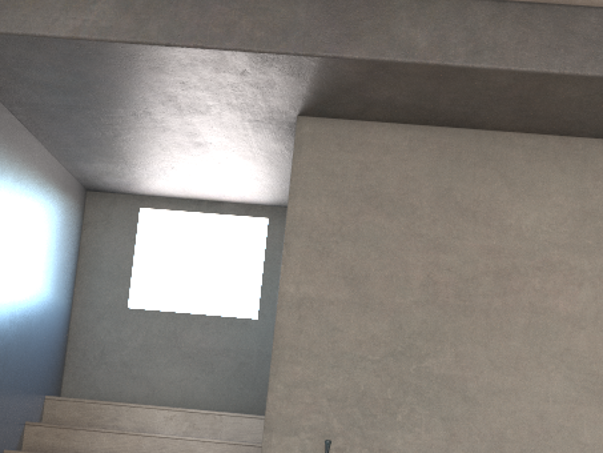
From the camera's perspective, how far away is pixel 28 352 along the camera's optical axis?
6.63 meters

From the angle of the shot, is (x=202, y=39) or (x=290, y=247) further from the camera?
(x=290, y=247)

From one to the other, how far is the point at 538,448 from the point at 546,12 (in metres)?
1.90

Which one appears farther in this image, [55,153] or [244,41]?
[55,153]

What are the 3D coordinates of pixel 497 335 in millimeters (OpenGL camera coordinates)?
(907, -500, -5402)

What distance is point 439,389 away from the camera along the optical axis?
536 centimetres

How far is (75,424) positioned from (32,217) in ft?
4.07

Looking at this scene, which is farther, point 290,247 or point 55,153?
point 55,153

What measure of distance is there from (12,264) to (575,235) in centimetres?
294

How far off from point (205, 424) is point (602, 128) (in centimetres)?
286

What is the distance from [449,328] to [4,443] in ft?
8.37

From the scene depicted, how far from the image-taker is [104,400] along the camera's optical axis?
7.21 meters

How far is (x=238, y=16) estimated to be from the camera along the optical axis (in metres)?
5.12

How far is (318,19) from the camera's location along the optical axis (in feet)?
16.7

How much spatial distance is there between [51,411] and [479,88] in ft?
10.8

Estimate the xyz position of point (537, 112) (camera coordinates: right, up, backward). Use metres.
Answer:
(1.06, 0.51, -5.36)

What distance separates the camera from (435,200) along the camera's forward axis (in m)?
5.60

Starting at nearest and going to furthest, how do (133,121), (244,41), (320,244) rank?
(244,41) < (320,244) < (133,121)

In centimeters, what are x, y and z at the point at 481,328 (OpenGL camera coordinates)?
(83, -47, -542)

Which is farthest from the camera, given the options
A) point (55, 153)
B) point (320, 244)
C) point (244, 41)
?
point (55, 153)

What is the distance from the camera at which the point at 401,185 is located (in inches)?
222

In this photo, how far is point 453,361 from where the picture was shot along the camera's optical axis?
5392mm

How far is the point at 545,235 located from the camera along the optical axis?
5.50 m
